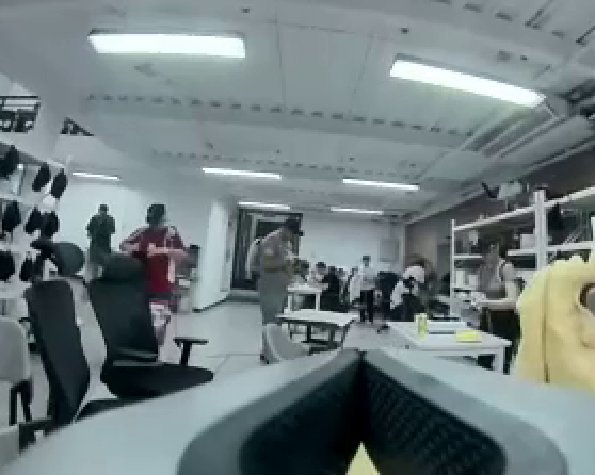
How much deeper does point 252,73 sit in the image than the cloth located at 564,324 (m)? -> Approx. 2.73 m
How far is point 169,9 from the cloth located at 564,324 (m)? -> Approx. 2.73 m
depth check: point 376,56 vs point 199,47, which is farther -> Point 376,56
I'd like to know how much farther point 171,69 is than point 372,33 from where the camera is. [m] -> Approx. 0.89 m
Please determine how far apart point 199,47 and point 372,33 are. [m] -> Approx. 1.25 m
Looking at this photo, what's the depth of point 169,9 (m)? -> Approx. 1.99 m
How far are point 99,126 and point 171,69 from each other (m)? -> Approx. 1.93 m
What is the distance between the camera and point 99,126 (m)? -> Approx. 4.14 m
